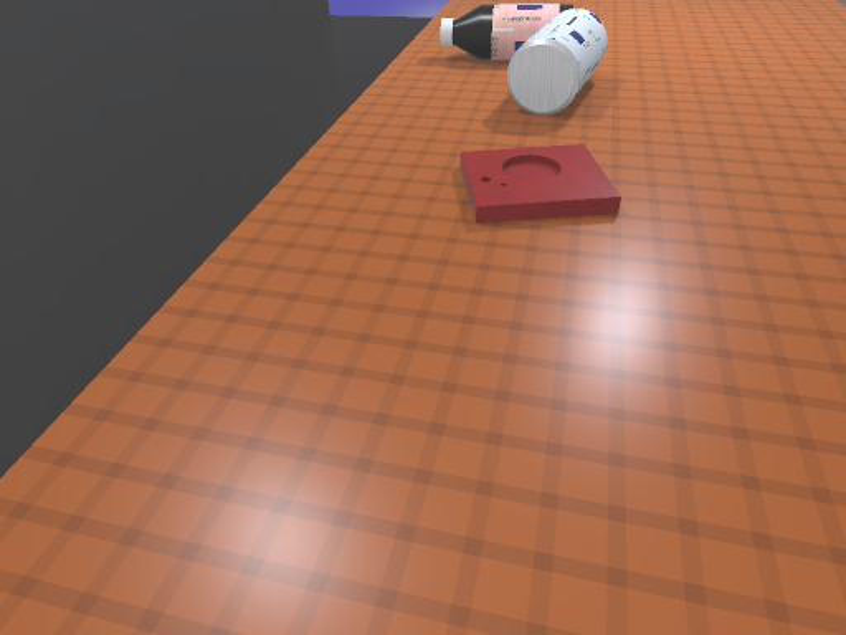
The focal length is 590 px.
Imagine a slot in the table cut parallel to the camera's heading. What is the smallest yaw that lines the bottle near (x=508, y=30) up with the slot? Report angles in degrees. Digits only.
80
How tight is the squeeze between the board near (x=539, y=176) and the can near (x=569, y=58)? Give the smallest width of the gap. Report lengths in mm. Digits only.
82
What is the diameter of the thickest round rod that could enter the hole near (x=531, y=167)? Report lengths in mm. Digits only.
44
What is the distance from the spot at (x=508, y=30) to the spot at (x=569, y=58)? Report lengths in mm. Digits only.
165
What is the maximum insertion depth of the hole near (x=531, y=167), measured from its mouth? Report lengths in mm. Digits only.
6
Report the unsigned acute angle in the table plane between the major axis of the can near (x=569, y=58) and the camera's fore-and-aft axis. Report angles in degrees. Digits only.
27
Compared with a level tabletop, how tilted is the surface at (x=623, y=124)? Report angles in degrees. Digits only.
0
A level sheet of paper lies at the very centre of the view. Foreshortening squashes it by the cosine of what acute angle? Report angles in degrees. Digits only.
51
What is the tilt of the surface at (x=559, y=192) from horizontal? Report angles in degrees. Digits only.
1
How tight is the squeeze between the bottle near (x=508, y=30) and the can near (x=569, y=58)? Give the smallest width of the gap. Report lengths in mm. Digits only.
22
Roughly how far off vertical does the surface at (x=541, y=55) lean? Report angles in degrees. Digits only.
0
